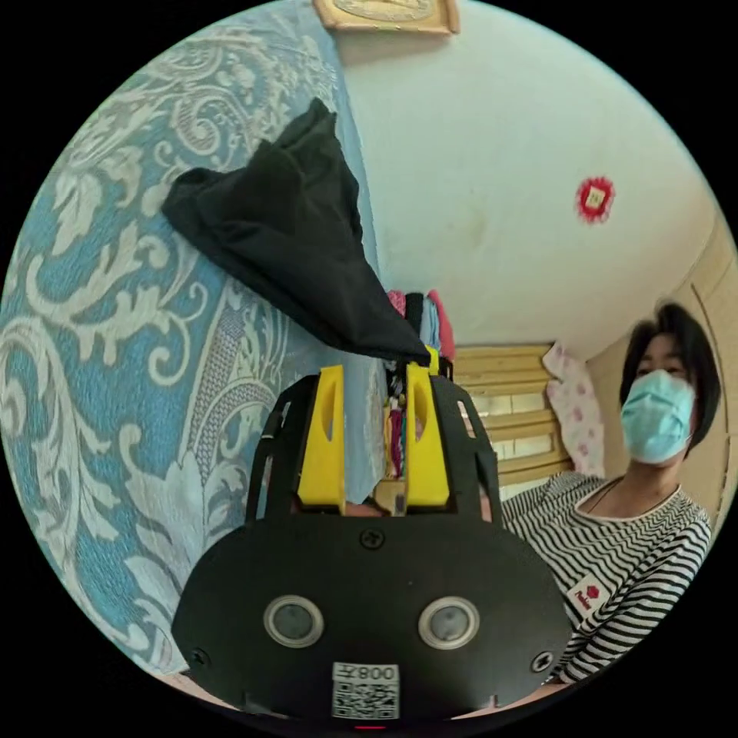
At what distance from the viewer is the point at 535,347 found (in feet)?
5.627

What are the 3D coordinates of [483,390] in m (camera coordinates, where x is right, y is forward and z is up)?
(0.924, 1.671, -0.109)

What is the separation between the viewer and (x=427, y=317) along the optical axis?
1.047 metres

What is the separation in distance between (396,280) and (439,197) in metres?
0.522

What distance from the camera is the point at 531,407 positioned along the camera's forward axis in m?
1.567

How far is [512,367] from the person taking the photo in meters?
1.693

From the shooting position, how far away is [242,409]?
0.103 meters

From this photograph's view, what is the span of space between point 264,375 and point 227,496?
2.87 inches

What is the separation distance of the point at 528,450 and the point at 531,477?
246mm

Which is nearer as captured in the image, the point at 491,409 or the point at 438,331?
the point at 438,331

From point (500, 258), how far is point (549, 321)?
933 millimetres

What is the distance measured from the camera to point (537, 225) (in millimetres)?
692

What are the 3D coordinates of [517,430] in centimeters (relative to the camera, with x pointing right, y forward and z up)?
(121.8, 154.5, -44.4)

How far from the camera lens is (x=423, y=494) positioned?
2.47 inches

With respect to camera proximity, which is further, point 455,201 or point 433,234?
point 433,234

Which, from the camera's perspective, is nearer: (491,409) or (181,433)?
(181,433)

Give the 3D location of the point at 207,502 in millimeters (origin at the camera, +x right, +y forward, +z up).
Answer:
(-72, 69, -55)

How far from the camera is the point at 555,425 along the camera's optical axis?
1461 millimetres

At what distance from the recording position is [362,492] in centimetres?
44.2

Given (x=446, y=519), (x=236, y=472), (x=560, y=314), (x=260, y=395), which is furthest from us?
(x=560, y=314)

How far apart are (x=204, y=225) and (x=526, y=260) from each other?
136.9 centimetres

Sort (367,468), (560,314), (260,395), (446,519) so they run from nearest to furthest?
(446,519) < (260,395) < (367,468) < (560,314)

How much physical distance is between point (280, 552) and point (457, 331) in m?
1.820
